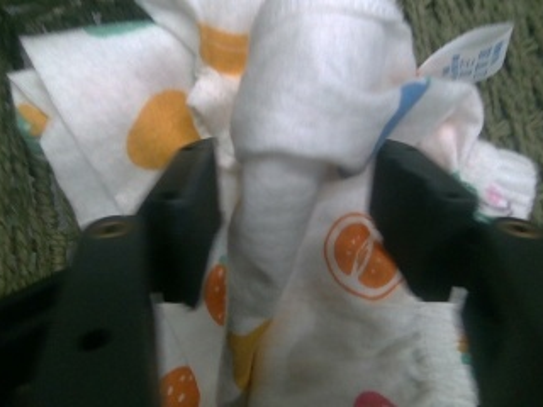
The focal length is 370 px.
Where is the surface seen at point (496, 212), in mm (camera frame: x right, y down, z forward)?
(65, 3, 106)

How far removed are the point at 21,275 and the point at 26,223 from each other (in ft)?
0.060

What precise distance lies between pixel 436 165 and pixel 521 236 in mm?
24

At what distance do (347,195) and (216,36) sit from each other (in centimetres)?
6.3

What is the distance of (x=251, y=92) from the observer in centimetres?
7.4

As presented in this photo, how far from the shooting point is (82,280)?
0.060 meters

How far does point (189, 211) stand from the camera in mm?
75

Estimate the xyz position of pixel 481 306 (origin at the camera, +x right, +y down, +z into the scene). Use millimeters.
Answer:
(39, 19, 68)

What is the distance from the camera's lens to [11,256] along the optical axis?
4.46 inches

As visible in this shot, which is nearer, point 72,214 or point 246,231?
point 246,231

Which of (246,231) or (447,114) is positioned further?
(447,114)

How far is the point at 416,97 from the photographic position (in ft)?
0.263

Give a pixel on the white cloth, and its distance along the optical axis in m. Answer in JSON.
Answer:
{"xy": [318, 102], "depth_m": 0.069}

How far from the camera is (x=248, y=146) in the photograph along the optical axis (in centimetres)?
7.3

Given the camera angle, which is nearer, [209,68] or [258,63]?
[258,63]

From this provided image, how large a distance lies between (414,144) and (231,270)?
6.9 centimetres

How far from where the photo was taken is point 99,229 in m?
0.073

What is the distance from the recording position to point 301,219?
8.0 cm
